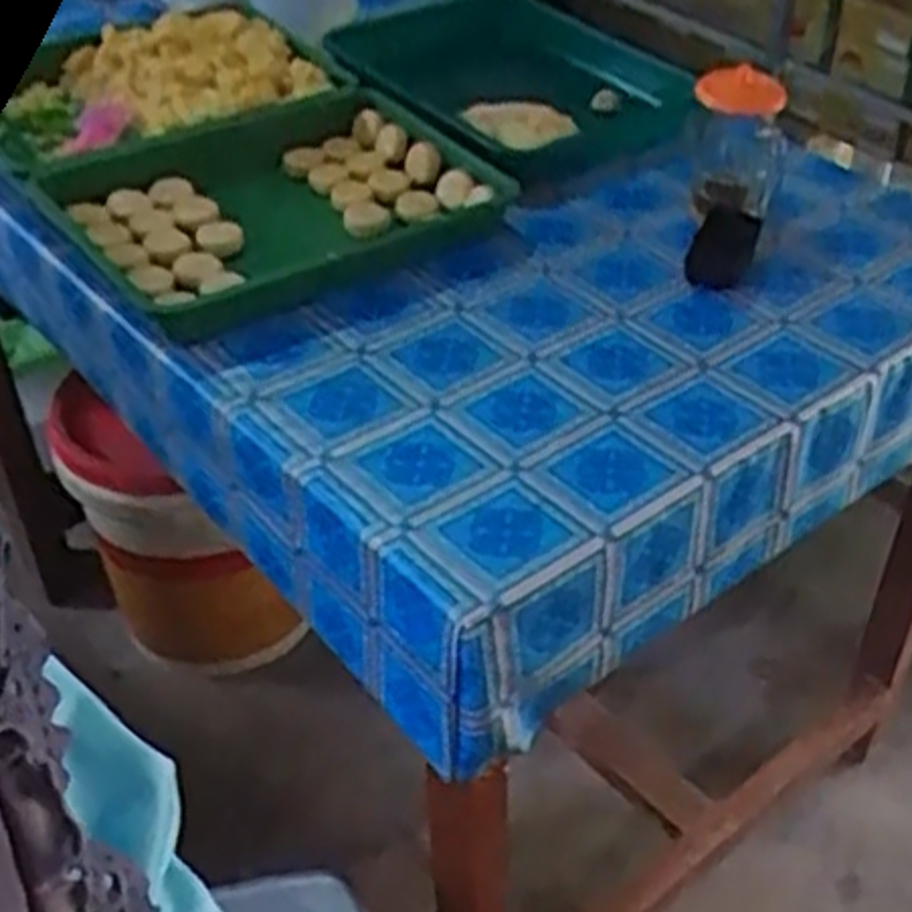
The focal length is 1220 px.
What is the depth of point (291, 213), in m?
1.131
